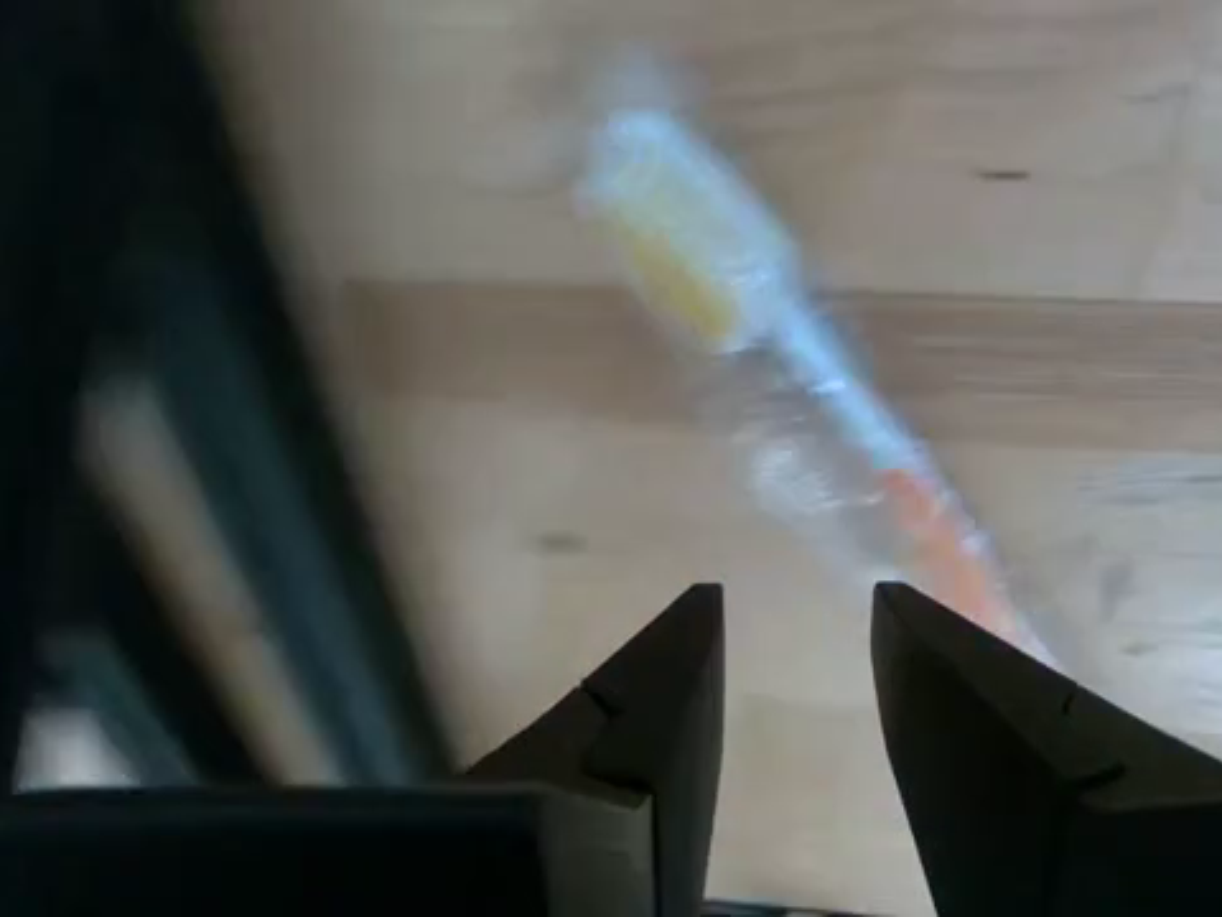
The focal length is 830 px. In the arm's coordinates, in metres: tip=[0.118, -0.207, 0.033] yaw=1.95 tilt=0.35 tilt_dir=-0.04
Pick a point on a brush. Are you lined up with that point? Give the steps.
Brush: at (790, 383)
Spot straight below the gripper: (809, 443)
Gap right in the picture ≈ -0.004 m
Gap up in the picture ≈ 0.012 m
Picture right, in the arm's axes = (cos(yaw), sin(yaw)) = (cos(1.95), sin(1.95)) = (-0.370, 0.929)
Picture up, in the arm's axes = (-sin(yaw), cos(yaw)) = (-0.929, -0.370)
Move = gap right × picture right + gap up × picture up = -0.004 × (-0.370, 0.929) + 0.012 × (-0.929, -0.370) = (-0.010, -0.008) m
Goal = tip + move = (0.118, -0.207) + (-0.010, -0.008) = (0.108, -0.215) m
Distance to move = √((-0.010)² + (-0.008)²) = 0.013 m
Lined up (within 0.02 m)? 0.013 < 0.02, so yes
